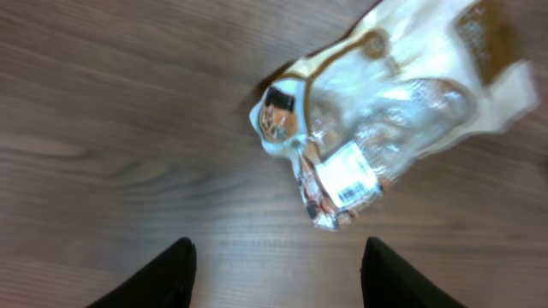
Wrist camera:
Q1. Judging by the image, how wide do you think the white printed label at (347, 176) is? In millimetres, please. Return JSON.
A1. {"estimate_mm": 38}

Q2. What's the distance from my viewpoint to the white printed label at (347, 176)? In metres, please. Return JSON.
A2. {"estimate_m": 0.21}

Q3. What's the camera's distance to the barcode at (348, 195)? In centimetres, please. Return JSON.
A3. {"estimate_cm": 22}

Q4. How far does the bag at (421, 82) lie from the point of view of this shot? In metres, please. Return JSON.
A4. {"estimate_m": 0.21}

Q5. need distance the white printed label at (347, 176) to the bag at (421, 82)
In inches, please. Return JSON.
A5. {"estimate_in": 4}

